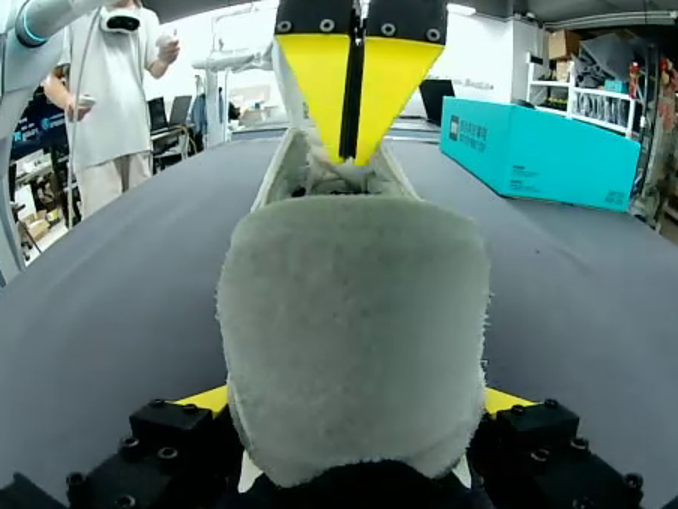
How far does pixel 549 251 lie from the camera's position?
0.273 m

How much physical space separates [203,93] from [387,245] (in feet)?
7.910

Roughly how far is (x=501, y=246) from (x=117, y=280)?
0.366m

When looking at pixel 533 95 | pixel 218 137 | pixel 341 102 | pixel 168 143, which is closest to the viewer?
pixel 341 102

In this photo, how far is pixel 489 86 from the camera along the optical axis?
338.1 cm

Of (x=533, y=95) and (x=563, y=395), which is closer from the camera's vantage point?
(x=563, y=395)

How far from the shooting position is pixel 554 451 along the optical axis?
55mm

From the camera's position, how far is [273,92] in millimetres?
3935

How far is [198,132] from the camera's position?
2.194 meters

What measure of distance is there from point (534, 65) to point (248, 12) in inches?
165.13

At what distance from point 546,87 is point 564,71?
0.517 meters

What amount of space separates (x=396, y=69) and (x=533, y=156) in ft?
1.413

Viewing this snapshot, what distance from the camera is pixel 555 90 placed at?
10.674ft

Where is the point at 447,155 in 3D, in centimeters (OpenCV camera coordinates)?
(24.6, -23.0, 66.9)

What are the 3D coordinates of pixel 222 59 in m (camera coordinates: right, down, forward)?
(-0.727, -1.204, 1.581)

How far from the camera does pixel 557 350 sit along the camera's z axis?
15.8 centimetres

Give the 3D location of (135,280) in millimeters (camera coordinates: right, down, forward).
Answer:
(-180, 20, 237)

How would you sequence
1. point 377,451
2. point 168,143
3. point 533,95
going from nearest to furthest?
point 377,451
point 168,143
point 533,95

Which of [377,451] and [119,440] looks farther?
[119,440]

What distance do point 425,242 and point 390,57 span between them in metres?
0.053

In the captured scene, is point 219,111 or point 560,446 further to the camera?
point 219,111

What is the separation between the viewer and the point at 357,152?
0.089m

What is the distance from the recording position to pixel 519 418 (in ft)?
0.216
